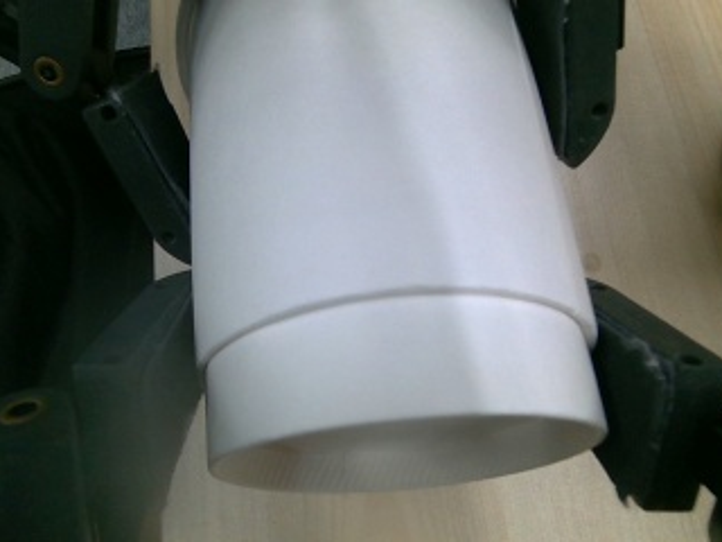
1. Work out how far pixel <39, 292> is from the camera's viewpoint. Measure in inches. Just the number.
8.4
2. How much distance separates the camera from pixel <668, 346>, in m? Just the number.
0.066
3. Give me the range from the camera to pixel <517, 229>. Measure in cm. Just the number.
6.3
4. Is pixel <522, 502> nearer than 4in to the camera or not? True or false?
false
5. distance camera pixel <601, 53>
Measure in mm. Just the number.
90
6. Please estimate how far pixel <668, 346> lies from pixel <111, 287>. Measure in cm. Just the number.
23.8
